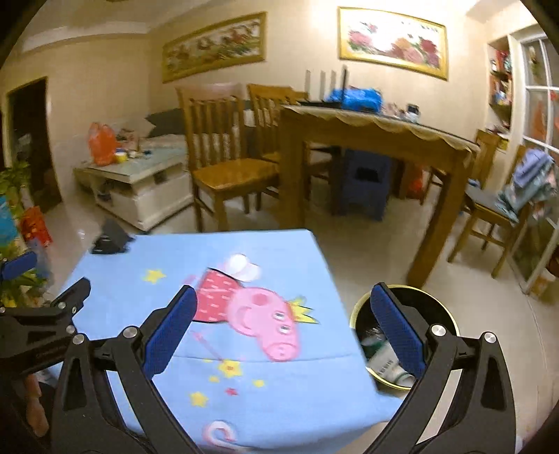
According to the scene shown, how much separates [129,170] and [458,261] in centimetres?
232.5

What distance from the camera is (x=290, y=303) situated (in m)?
0.356

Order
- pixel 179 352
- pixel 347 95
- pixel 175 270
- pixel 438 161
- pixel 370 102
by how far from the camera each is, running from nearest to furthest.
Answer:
pixel 179 352 → pixel 175 270 → pixel 438 161 → pixel 370 102 → pixel 347 95

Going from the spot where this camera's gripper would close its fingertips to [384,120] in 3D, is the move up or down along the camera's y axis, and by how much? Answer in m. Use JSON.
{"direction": "up", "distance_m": 0.426}

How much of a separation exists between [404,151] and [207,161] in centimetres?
107.0

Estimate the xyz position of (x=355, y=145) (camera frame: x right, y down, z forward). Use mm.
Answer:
(283, -313, 772)

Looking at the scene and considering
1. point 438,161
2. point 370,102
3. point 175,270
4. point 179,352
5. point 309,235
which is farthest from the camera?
point 370,102

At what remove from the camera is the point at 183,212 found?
62.50 inches

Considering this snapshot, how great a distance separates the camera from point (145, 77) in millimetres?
2584

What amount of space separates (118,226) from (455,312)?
1.435m

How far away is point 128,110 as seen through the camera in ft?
8.383

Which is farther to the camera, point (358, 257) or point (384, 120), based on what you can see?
point (358, 257)

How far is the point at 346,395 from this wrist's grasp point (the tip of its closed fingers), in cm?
21.9

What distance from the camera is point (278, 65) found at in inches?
78.56

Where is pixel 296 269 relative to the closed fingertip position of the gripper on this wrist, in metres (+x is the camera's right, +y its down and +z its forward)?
(0.027, 0.053, 0.303)

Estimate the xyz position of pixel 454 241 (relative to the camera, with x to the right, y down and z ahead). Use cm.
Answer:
(133.9, 12.7, 128.7)

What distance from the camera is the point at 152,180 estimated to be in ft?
4.317

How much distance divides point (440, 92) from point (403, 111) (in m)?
0.736

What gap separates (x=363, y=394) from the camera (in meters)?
0.206

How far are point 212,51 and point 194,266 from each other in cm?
308.8

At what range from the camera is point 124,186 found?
1368mm

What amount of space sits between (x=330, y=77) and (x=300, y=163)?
5.573ft

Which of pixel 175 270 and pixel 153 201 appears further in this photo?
pixel 153 201

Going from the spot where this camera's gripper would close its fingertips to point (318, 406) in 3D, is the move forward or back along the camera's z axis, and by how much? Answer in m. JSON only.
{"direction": "forward", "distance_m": 0.067}

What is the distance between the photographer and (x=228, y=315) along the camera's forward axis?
0.324m

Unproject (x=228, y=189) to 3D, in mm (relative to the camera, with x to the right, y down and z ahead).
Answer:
(-236, -153, 902)
